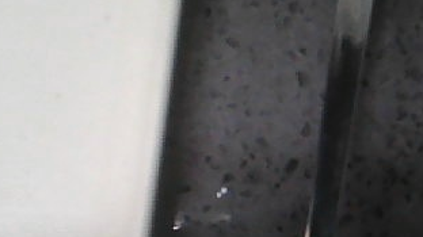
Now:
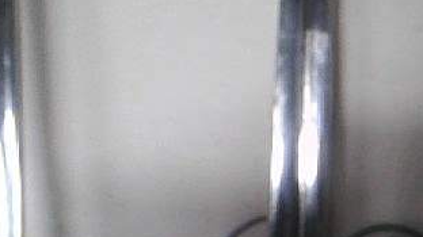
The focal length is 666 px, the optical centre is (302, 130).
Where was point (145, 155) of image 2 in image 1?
out of view
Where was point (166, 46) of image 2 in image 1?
out of view
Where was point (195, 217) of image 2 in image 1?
out of view
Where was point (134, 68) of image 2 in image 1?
out of view
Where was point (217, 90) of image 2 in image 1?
out of view
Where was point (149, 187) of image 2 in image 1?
out of view
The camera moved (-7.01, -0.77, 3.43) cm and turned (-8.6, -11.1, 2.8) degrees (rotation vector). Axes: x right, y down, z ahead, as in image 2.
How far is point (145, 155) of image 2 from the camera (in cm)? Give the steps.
In image 1: out of view, so can't triangulate
Depth ≈ 13.3 cm
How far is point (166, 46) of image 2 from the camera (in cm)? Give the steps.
In image 1: out of view, so can't triangulate
Depth ≈ 12.8 cm
